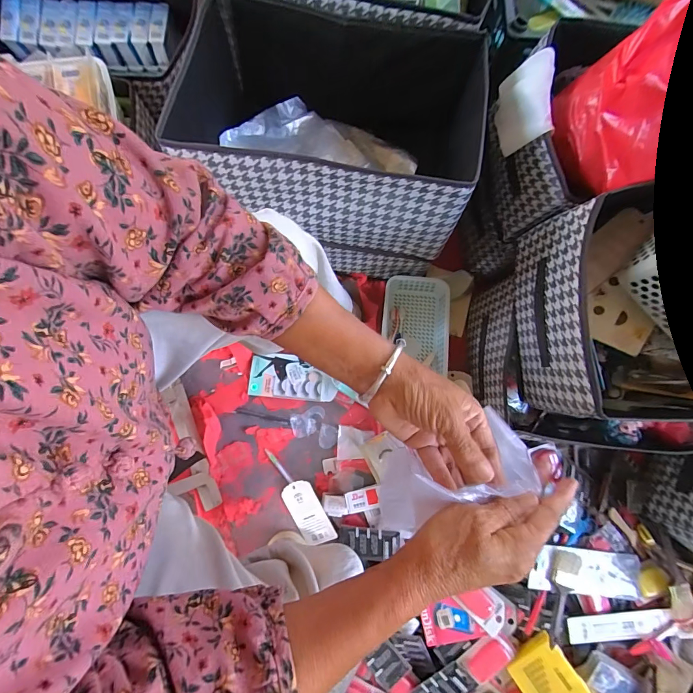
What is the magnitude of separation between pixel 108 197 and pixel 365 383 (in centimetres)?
20.5

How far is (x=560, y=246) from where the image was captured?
496 mm

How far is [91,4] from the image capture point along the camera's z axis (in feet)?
2.526

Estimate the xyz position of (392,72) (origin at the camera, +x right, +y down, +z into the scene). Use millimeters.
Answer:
(78, -464, 618)

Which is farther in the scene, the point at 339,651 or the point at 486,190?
the point at 486,190

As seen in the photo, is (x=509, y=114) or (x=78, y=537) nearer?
(x=78, y=537)

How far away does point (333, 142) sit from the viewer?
2.230 feet

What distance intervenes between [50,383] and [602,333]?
639 millimetres

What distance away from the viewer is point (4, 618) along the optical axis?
155 millimetres

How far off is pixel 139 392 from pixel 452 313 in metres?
0.671

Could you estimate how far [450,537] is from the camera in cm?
25.2

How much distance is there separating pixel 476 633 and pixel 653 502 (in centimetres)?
41.3

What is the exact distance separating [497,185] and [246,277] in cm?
59.6

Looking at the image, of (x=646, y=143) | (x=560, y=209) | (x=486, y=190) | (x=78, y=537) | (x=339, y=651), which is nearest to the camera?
(x=78, y=537)

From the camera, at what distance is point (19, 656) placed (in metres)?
0.177

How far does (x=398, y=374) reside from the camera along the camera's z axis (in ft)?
0.927

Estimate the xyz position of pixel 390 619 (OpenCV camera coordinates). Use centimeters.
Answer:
(2.9, 18.2, 24.3)

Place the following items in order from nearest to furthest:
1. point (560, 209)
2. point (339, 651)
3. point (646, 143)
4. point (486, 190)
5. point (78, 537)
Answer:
point (78, 537) < point (339, 651) < point (646, 143) < point (560, 209) < point (486, 190)

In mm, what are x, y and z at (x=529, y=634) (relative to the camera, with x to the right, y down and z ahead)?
(315, 496, 627)

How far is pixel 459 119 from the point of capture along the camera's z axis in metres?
0.678

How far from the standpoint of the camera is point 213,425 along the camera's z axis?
0.699 meters

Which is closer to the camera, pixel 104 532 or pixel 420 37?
pixel 104 532

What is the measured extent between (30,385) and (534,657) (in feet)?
2.608
